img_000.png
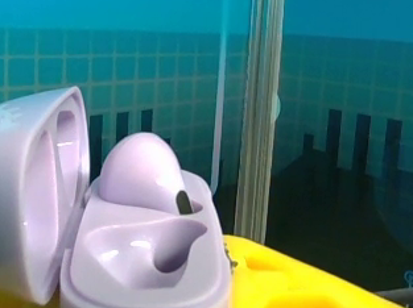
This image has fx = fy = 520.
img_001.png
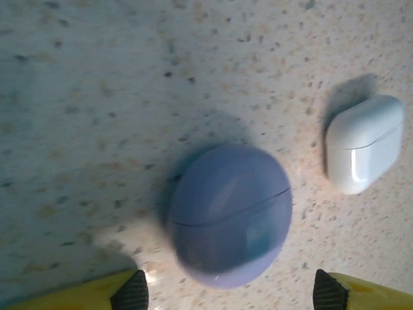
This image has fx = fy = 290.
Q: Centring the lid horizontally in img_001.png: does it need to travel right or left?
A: left
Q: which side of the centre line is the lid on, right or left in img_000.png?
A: left
